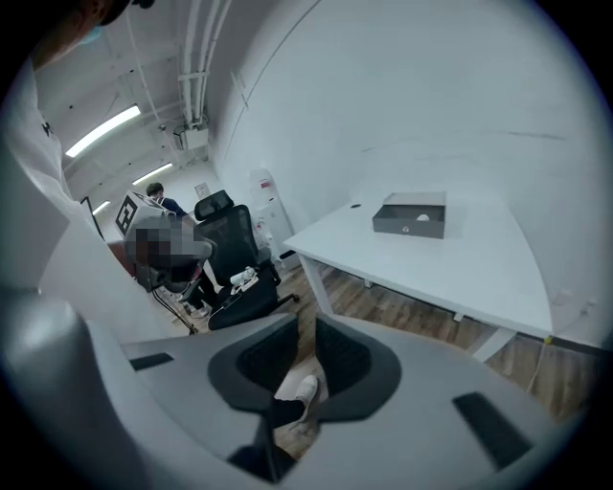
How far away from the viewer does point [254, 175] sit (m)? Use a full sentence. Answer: Relative to the camera, point [254, 175] sits at a depth of 1.452 meters.
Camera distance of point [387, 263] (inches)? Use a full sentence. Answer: Point [387, 263] is at a depth of 12.8 inches.
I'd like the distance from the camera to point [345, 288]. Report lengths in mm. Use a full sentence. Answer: The z-distance from the camera to point [345, 288] is 1215 millimeters.
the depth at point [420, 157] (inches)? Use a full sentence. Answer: Along the camera's viewing axis, point [420, 157] is 19.4 inches out.
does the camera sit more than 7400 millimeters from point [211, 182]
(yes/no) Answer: No
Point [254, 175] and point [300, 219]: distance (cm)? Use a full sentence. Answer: The Euclidean distance from point [254, 175] to point [300, 219] measures 70.9 centimeters.
